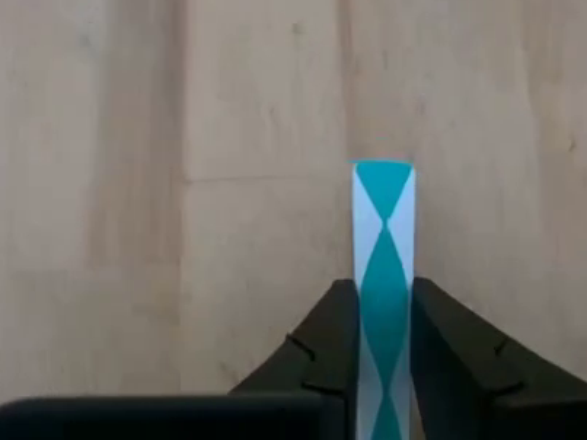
Estimate how far point (430, 338) lies from the thin teal-and-white packet @ (383, 216) in the physical scene. [centimeters]
=> 3.3 centimeters.
How much distance separates the camera from the thin teal-and-white packet @ (383, 216) (centimeters)?
=> 10.6 centimeters.
Point (305, 144) vs point (430, 338), which is nearer the lens?
=> Point (430, 338).
So how far away from us is point (197, 82) in this picture (centimeters)?
=> 13.4 centimeters.
From the camera's point of view, is point (426, 297) or point (211, 35) farther away?
=> Point (211, 35).
Say whether point (271, 172) is located less than 8 centimeters from the camera that shot this.
=> Nope.
In the actual world, point (426, 297) is how far from point (271, 172) (centimeters)?
=> 5.5 centimeters.
